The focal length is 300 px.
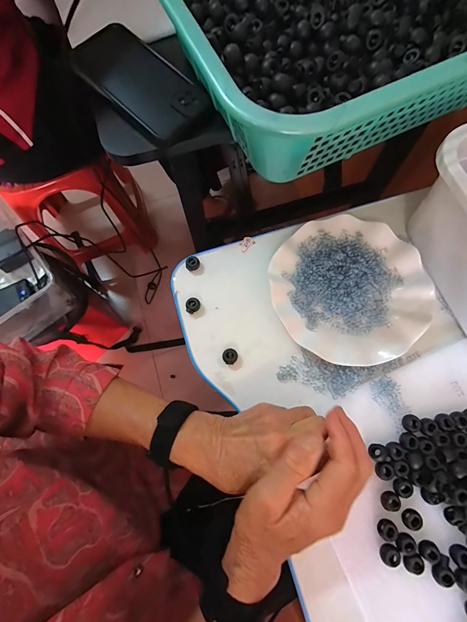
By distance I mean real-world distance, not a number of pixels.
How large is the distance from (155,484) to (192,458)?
0.598 ft

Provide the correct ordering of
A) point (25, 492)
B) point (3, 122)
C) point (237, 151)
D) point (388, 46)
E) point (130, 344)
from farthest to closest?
1. point (130, 344)
2. point (3, 122)
3. point (237, 151)
4. point (388, 46)
5. point (25, 492)

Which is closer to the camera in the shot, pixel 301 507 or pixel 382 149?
pixel 301 507

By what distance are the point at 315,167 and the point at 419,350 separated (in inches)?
9.48

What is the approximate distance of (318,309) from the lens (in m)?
0.358

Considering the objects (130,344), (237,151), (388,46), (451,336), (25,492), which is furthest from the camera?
(130,344)

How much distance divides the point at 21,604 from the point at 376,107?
1.382 feet

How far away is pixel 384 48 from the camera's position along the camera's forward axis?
0.928 ft

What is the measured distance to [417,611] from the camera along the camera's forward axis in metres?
0.271

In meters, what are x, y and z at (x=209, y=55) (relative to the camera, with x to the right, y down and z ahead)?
(-0.017, -0.182, 0.211)

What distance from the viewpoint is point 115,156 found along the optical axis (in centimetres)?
32.0

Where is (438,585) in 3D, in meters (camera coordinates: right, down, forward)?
(0.190, 0.255, 0.275)

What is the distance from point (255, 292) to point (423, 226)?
22.0 centimetres

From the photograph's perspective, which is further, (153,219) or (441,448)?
(153,219)

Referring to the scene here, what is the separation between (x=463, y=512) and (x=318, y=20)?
0.498 metres

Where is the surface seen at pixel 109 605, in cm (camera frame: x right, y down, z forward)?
(-11.0, 26.2, 26.4)

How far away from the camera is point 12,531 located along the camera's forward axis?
218 millimetres

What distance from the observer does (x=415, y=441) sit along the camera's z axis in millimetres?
304

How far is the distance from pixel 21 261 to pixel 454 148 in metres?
0.846

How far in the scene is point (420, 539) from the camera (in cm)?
28.6

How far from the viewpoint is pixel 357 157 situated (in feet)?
1.655

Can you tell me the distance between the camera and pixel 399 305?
35.7 cm

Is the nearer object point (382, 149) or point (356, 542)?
point (356, 542)
